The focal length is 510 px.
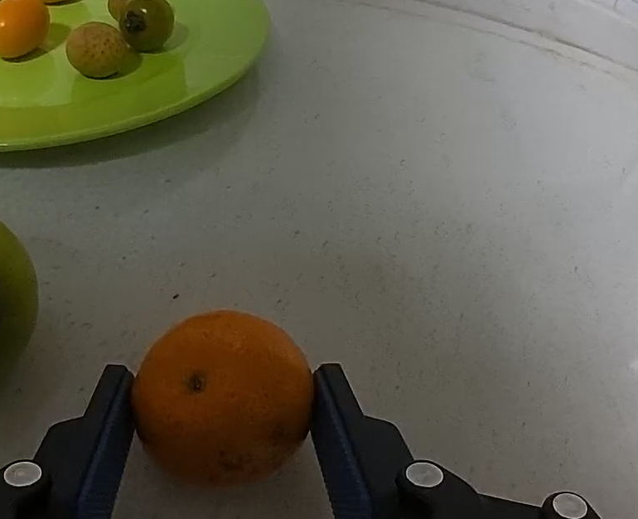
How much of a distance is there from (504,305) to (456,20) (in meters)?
0.257

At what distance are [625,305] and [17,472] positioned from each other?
0.755 feet

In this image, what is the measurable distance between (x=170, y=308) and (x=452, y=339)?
0.093 meters

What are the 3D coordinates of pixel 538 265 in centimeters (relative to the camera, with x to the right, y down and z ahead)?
(9.3, 0.3, 20.1)

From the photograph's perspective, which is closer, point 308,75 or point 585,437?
point 585,437

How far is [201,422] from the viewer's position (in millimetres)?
98

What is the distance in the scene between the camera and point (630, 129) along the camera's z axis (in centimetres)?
31.5

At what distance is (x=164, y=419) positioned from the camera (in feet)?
0.325

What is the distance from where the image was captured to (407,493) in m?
0.077

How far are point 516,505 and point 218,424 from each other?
0.060m

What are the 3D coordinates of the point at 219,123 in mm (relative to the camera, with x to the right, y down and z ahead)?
(-41, -58, 209)

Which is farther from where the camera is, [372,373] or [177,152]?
[177,152]

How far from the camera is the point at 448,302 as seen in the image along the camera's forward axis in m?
0.177

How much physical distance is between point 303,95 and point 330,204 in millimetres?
72

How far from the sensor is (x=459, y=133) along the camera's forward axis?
0.246 meters

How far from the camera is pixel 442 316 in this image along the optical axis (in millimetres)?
173

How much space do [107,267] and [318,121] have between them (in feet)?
0.387

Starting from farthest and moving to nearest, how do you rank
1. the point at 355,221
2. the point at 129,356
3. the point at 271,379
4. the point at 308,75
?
the point at 308,75, the point at 355,221, the point at 129,356, the point at 271,379

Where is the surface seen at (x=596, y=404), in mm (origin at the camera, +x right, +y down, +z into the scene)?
(105, 53, 165)

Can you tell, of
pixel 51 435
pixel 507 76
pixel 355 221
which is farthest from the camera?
pixel 507 76

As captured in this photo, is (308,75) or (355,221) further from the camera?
(308,75)

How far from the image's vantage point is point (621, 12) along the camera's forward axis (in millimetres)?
366

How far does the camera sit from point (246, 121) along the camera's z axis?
0.704 feet
